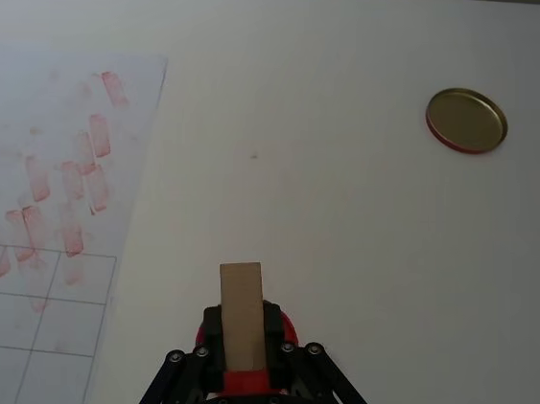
Wider than 0.04 m? I mean the gold round lid. Answer yes or no. yes
In terms of depth, which comes first from the camera: the gold round lid or the stamp? The stamp is nearer.
